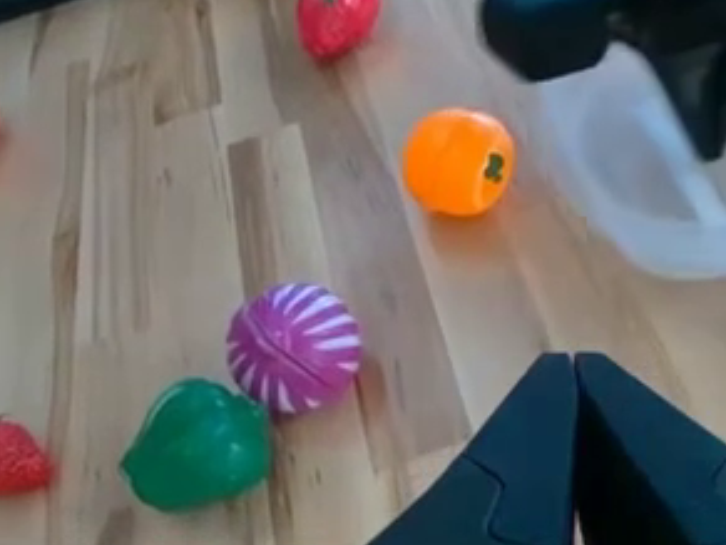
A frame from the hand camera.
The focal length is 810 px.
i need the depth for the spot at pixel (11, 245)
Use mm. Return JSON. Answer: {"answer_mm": 491}
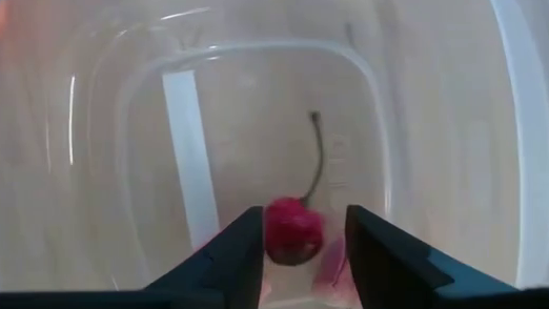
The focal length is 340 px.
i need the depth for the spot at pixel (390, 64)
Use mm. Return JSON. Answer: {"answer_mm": 133}
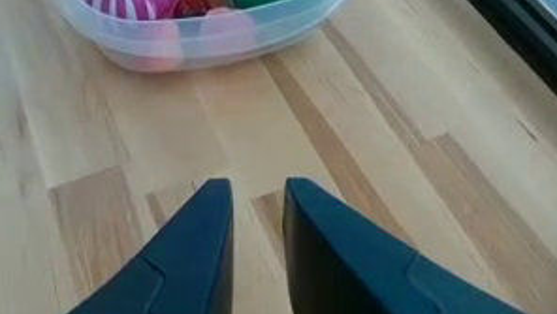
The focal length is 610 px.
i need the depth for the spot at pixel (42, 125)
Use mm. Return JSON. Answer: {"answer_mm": 315}
